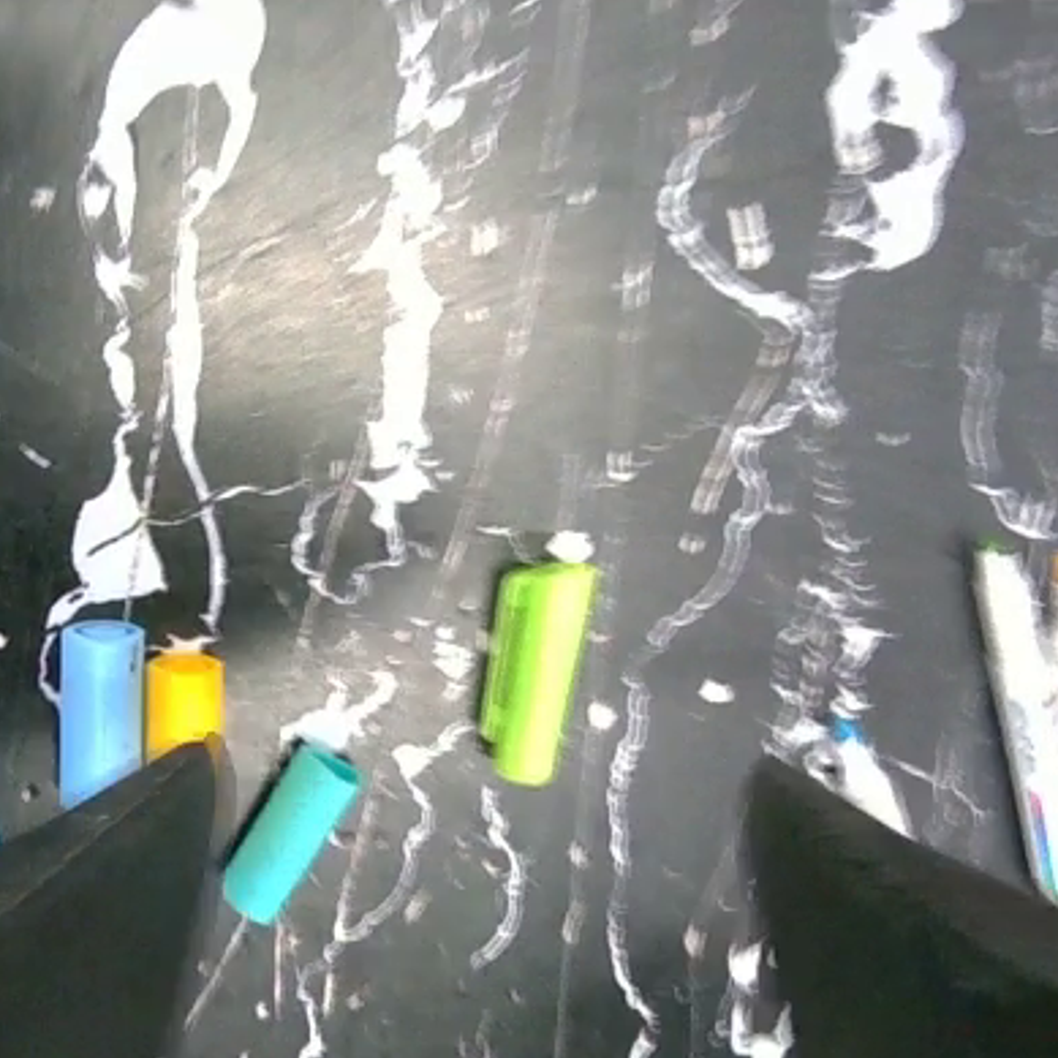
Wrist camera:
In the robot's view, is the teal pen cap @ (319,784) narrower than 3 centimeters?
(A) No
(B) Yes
(B)
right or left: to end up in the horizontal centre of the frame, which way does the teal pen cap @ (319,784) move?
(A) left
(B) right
(B)
